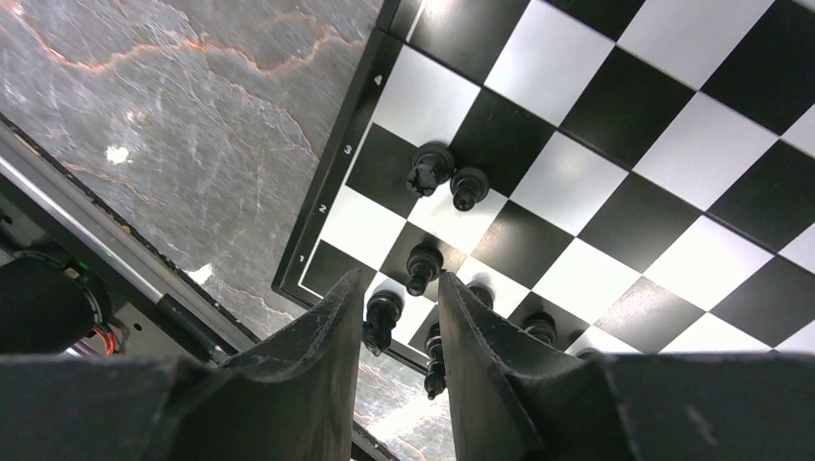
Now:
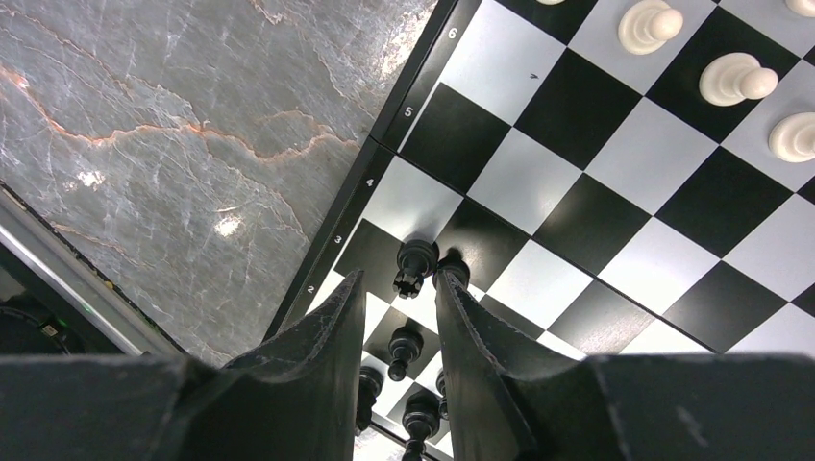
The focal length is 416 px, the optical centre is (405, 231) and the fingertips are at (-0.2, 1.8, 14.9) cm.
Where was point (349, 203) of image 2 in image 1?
[356, 107]
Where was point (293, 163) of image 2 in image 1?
[297, 73]
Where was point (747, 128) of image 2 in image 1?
out of view
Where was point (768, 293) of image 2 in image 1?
out of view
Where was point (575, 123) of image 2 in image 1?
out of view
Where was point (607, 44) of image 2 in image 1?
out of view
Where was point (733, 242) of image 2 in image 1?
[793, 116]
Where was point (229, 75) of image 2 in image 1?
out of view
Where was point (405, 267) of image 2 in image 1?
[419, 169]
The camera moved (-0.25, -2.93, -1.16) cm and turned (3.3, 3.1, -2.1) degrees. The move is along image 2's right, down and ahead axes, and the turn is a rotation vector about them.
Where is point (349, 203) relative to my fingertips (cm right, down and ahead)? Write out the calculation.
Match in image 1: (356, 107)
Lens distortion: small
With the camera's turn undone = (356, 107) rotated by (-3.3, -3.1, 2.1) degrees = (338, 130)
Disparity in y = 130 - 203 = -73 px
Pixels from centre = 130 - 231 = -101 px
Depth = (focal length * move down - pixels from centre * move ahead) / disparity = (416 * (-2.93) - (-101) * (-1.16)) / (-73) = (-1218.88 - 117.16) / (-73) = -1336.04 / (-73) = 18.3 cm
Right of the camera = (x - centre x) * depth / focal length = (349 - 405) * 18.3 / 416 = -2.5 cm
Down from the camera = (y - centre y) * depth / focal length = (203 - 231) * 18.3 / 416 = -1.2 cm
Offset = (right, down, depth) - fingertips = (-2.5, -1.2, 18.3) - (-0.2, 1.8, 14.9) = (-2.3, -3.0, 3.4) cm
Would the fingertips close on that exact spot? no
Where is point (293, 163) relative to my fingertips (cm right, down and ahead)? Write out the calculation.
Match in image 1: (297, 73)
Lens distortion: small
With the camera's turn undone = (297, 73) rotated by (-3.3, -3.1, 2.1) degrees = (281, 93)
Disparity in y = 93 - 163 = -70 px
Pixels from centre = 93 - 231 = -138 px
Depth = (focal length * move down - pixels from centre * move ahead) / disparity = (416 * (-2.93) - (-138) * (-1.16)) / (-70) = (-1218.88 - 160.08) / (-70) = -1378.96 / (-70) = 19.7 cm
Right of the camera = (x - centre x) * depth / focal length = (293 - 405) * 19.7 / 416 = -5.3 cm
Down from the camera = (y - centre y) * depth / focal length = (163 - 231) * 19.7 / 416 = -3.2 cm
Offset = (right, down, depth) - fingertips = (-5.3, -3.2, 19.7) - (-0.2, 1.8, 14.9) = (-5.1, -5.0, 4.8) cm
Would the fingertips close on that exact spot? no
